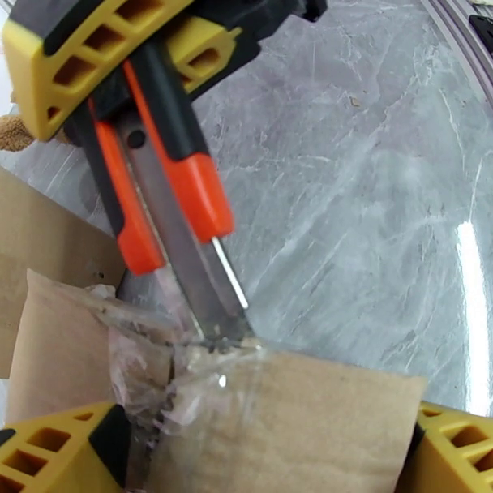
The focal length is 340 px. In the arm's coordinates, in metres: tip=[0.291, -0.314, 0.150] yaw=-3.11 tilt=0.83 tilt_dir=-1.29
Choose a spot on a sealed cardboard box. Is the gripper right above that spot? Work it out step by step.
Sealed cardboard box: pixel (297, 422)
Spot straight below the gripper: (266, 421)
Error right in the picture ≈ 0.012 m
Error up in the picture ≈ 0.004 m
Picture right, in the arm's axes = (cos(yaw), sin(yaw)) = (cos(-3.11), sin(-3.11)) = (-1.000, -0.032)
Picture up, in the arm's axes = (-sin(yaw), cos(yaw)) = (0.032, -1.000)
Move = error right × picture right + error up × picture up = 0.012 × (-1.000, -0.032) + 0.004 × (0.032, -1.000) = (-0.012, -0.004) m
New position = tip + move = (0.291, -0.314) + (-0.012, -0.004) = (0.279, -0.318) m
Distance to move = √((-0.012)² + (-0.004)²) = 0.013 m
Lined up (within 0.02 m)? 0.013 < 0.02, so yes
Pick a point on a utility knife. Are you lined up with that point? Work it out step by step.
Utility knife: pixel (172, 194)
Spot straight below the gripper: (266, 421)
Error right in the picture ≈ -0.015 m
Error up in the picture ≈ 0.057 m
Picture right, in the arm's axes = (cos(yaw), sin(yaw)) = (cos(-3.11), sin(-3.11)) = (-1.000, -0.032)
Picture up, in the arm's axes = (-sin(yaw), cos(yaw)) = (0.032, -1.000)
Move = error right × picture right + error up × picture up = -0.015 × (-1.000, -0.032) + 0.057 × (0.032, -1.000) = (0.017, -0.057) m
New position = tip + move = (0.291, -0.314) + (0.017, -0.057) = (0.308, -0.371) m
Distance to move = √(0.017² + (-0.057)²) = 0.059 m
Lined up (within 0.02 m)? 0.059 ≥ 0.02, so no
